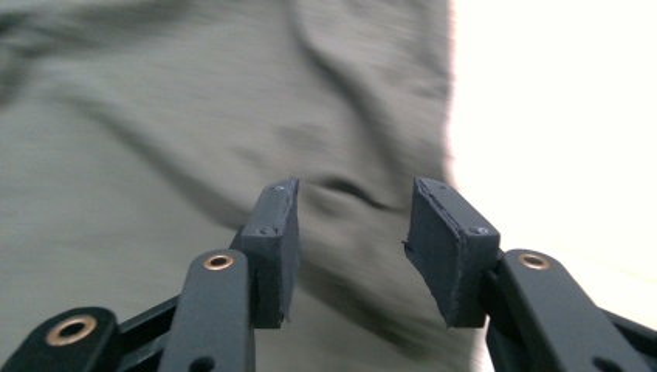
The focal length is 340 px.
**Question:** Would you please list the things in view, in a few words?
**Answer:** Wrinkled grey-green fabric, bright white surface, dark gripper fingers.

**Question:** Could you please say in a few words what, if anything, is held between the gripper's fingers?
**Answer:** Nothing; the fingers are open.

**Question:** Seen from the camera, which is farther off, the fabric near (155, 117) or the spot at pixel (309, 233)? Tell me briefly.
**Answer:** The fabric near (155, 117) lies farther out.

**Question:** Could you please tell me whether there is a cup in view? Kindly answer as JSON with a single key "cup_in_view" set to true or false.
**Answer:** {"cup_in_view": false}

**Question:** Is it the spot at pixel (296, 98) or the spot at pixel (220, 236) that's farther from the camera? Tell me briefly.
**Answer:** Looks like the spot at pixel (296, 98).

